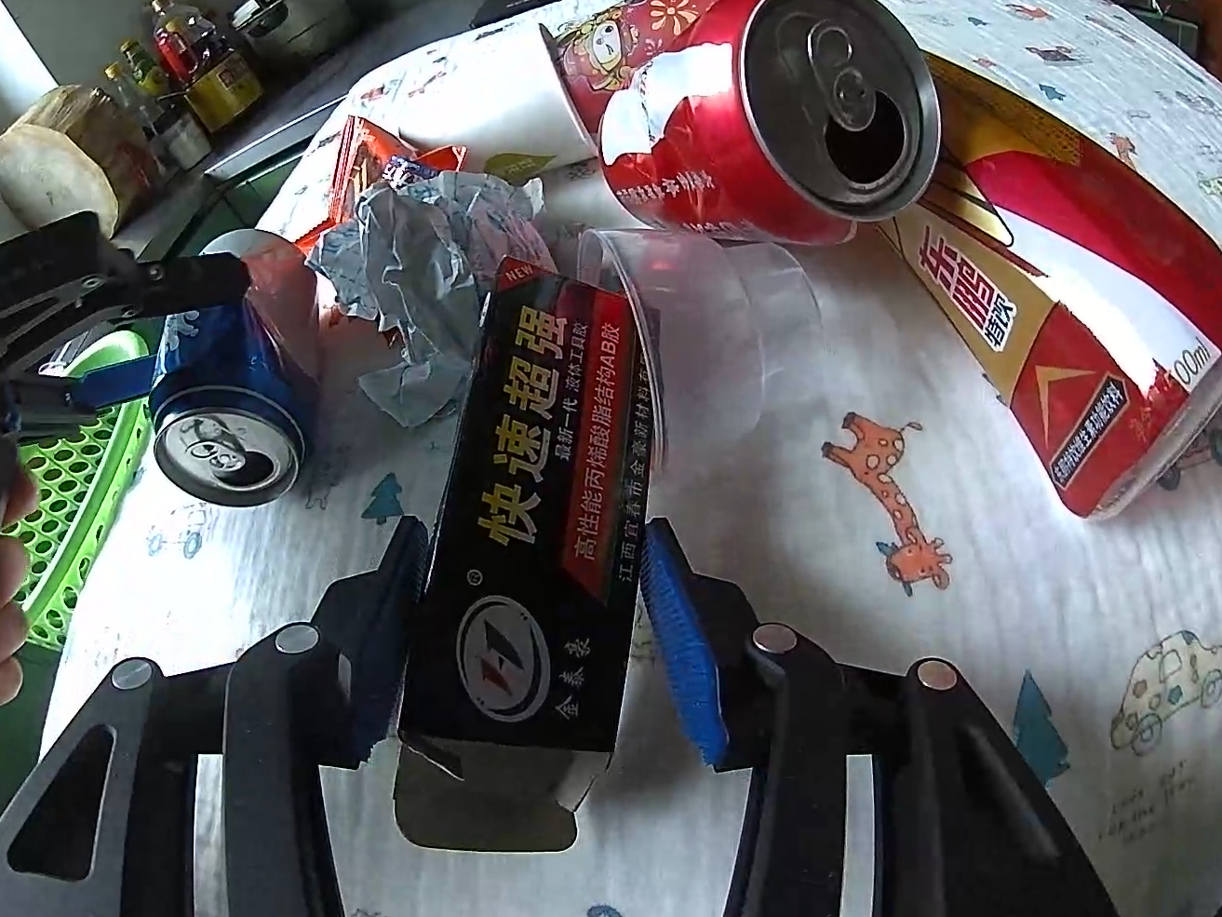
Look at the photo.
I'd like to know the width of the black glue box.
0.040 meters.
Which lies at the greater depth: the black glue box or the kitchen counter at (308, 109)?
The kitchen counter.
Compute the norm of the vector from the black glue box at (531, 537) to the red can at (773, 118).
0.093 meters.
